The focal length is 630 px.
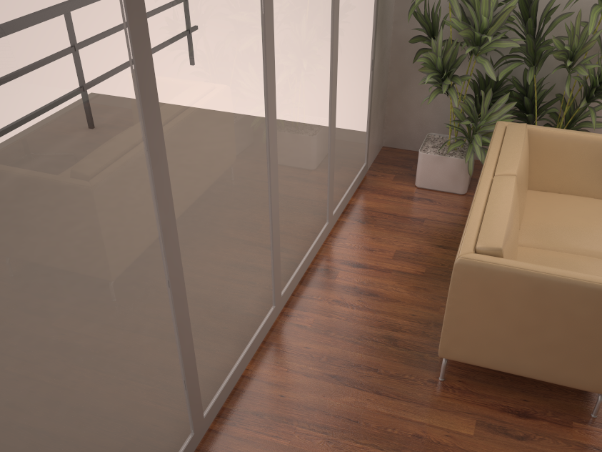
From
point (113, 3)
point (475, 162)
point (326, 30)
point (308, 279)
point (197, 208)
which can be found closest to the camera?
point (113, 3)

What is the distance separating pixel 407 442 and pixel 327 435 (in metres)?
0.39

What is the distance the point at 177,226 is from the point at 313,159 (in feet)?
5.45

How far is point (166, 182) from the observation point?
2285 mm

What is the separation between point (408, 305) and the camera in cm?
390

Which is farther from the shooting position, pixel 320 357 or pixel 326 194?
pixel 326 194

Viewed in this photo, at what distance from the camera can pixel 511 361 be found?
310 cm

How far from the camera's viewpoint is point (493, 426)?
10.0 ft

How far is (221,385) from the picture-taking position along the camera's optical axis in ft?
10.2

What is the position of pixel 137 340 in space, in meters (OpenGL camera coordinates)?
(-0.60, -0.41, -2.27)

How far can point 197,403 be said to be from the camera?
2.86 meters

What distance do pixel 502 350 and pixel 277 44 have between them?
6.05ft

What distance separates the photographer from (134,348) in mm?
2264

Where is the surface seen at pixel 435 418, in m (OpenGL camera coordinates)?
(0.69, -0.97, -3.11)

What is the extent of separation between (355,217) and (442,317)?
50.7 inches

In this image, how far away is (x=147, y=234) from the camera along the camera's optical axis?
2229 mm

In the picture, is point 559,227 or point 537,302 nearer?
point 537,302

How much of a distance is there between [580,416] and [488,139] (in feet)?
7.64

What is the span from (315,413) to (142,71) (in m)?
1.89

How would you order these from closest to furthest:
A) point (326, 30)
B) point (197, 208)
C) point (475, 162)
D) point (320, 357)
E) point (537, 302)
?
point (197, 208)
point (537, 302)
point (320, 357)
point (326, 30)
point (475, 162)

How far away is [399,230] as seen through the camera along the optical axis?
466 cm

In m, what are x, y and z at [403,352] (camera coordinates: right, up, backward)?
(0.59, -0.72, -3.53)
